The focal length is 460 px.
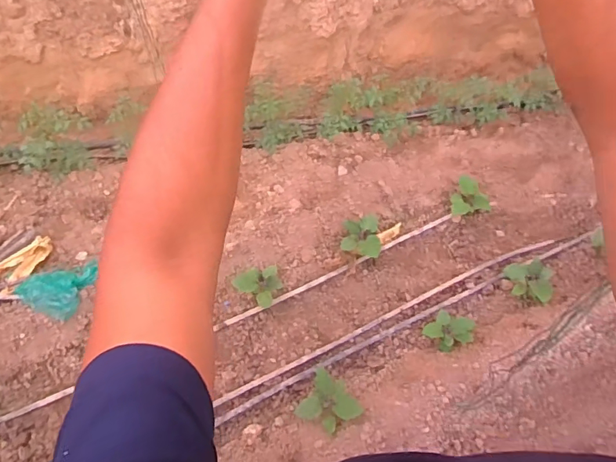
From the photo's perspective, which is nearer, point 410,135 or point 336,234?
point 336,234

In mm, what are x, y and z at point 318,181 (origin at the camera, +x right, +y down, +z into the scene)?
(56, -257, 2393)

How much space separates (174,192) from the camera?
0.324m

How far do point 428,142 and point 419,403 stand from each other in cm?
152.9

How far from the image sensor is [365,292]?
6.677ft

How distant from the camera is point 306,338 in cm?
187.6

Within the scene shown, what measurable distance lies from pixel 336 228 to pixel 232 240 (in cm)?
46.3

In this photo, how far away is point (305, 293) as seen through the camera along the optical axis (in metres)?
1.971

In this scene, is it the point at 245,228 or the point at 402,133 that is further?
the point at 402,133

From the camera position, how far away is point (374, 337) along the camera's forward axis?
1895 millimetres

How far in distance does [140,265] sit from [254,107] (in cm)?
211.2

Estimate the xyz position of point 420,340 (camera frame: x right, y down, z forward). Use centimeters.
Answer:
(45.9, 44.7, 189.1)

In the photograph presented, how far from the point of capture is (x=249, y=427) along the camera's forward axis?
1.611 meters

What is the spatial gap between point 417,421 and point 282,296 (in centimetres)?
69.1

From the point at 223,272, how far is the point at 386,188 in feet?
3.013

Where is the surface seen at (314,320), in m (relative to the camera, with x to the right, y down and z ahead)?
(0.028, 0.372, 1.930)

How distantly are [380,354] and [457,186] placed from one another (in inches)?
41.60

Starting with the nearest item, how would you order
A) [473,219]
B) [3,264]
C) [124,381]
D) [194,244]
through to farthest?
[124,381], [194,244], [3,264], [473,219]

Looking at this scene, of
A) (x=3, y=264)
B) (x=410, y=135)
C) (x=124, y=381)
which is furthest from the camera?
(x=410, y=135)

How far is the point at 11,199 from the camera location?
203.5cm

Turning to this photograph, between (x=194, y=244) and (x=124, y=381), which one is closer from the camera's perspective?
(x=124, y=381)

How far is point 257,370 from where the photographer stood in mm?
1758

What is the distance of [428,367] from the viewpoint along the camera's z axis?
176.8cm
